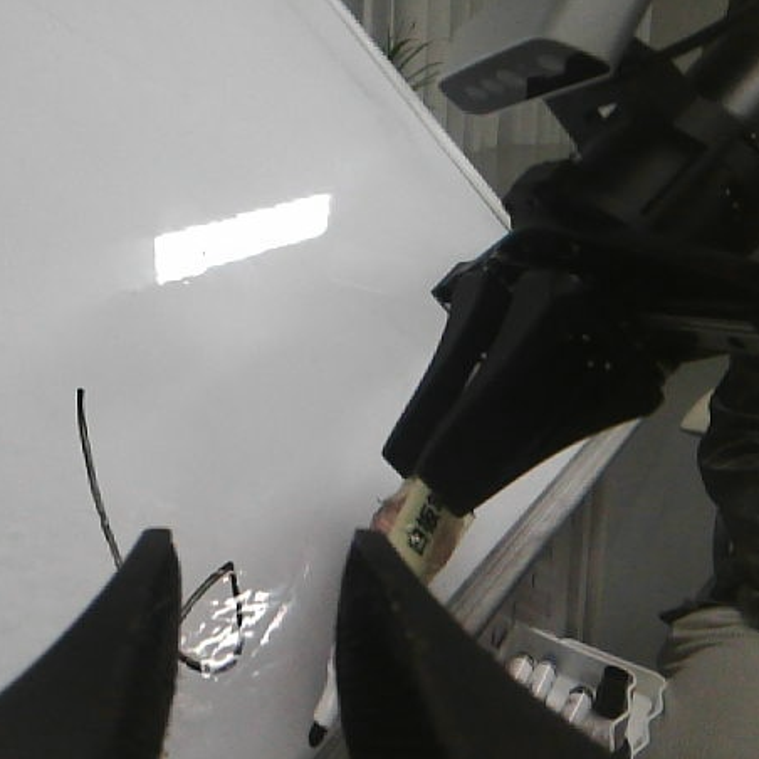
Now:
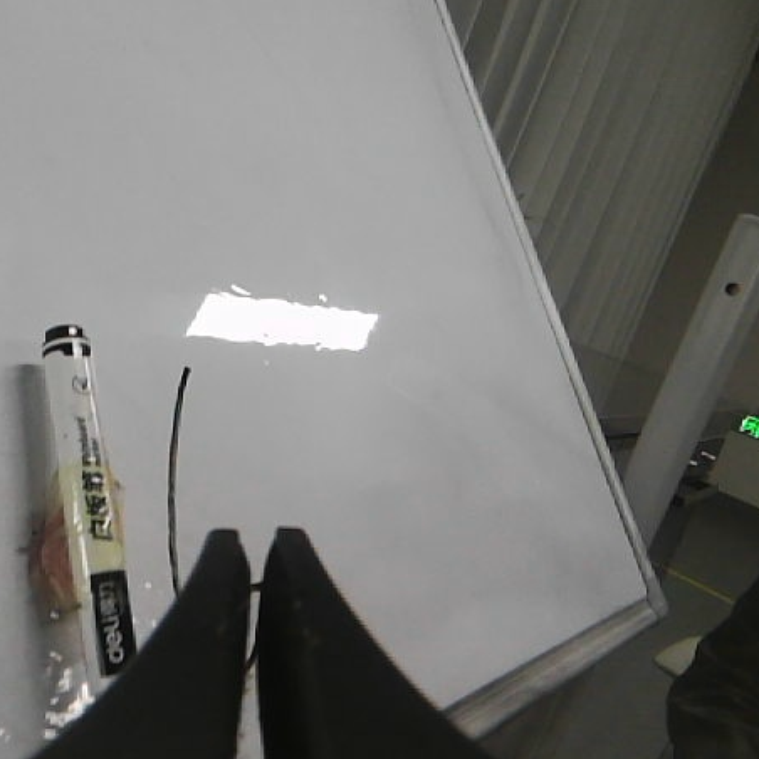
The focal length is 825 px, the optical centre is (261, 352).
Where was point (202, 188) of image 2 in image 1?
[30, 204]
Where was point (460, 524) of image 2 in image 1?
hidden
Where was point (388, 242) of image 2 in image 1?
[255, 165]
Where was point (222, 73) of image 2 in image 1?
[11, 71]
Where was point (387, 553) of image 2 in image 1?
[349, 476]
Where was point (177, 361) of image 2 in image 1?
[63, 393]
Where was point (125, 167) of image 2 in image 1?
out of view
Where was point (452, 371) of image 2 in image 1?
[364, 266]
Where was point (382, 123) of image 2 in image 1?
[209, 42]
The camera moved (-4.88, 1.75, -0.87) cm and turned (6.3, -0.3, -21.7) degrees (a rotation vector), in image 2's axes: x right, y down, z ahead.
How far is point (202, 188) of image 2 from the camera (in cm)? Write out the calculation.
Same point in image 1: (30, 204)
Lens distortion: small
With the camera's turn undone = (30, 204) rotated by (-6.3, 0.3, 21.7) degrees = (92, 222)
Shift in x = 92 − 202 = -110 px
Pixels from centre = 92 − 261 = -169 px
Depth = (focal length × move right − pixels from centre × move ahead) ÷ shift = (825 × (-4.88) − (-169) × (-0.87)) ÷ (-110) = (-4026 − 147.03) ÷ (-110) = -4173.03 ÷ (-110) = 37.9 cm
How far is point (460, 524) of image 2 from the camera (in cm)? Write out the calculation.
Same point in image 1: hidden, so can't triangulate
Depth ≈ 45.4 cm
